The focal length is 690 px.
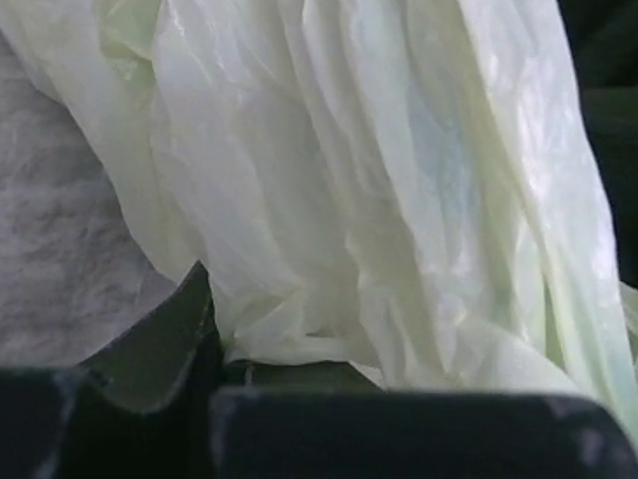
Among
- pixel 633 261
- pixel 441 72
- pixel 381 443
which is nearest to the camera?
pixel 381 443

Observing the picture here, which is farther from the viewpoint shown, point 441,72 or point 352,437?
point 441,72

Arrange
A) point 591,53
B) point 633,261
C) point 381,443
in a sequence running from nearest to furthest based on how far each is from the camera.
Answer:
point 381,443 → point 633,261 → point 591,53

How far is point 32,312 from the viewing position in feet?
0.742

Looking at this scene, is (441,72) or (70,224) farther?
(70,224)

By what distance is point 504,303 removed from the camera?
0.297 ft

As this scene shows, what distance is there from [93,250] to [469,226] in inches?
6.85

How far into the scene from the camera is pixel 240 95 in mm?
107

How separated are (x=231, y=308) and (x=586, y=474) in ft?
0.255

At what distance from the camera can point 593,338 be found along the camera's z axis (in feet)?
0.303

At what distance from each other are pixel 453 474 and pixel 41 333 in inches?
8.69

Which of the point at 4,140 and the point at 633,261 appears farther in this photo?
the point at 4,140

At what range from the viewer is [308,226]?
106mm

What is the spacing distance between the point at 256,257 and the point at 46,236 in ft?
0.461

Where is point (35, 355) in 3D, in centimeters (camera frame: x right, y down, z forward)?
(-9.6, 3.9, 22.9)

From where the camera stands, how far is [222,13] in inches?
4.16

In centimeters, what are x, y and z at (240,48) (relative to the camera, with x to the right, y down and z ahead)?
(-1.3, -3.0, 10.6)

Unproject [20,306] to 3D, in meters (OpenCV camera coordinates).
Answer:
(-0.100, 0.022, 0.223)

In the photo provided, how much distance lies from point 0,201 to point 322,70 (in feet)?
0.516

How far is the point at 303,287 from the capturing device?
0.108 metres

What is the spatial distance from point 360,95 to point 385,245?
0.069ft

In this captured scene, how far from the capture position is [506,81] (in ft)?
0.286

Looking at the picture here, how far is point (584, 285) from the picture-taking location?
9.1 cm
